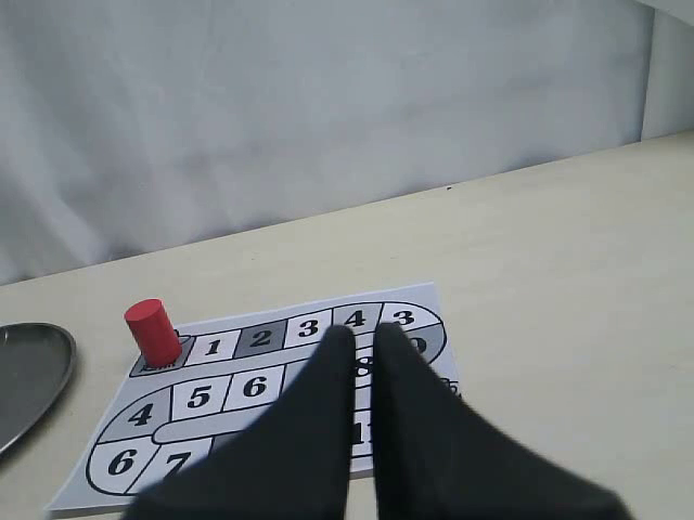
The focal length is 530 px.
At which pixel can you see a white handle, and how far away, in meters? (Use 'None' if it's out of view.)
None
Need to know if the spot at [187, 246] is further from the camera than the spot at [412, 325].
Yes.
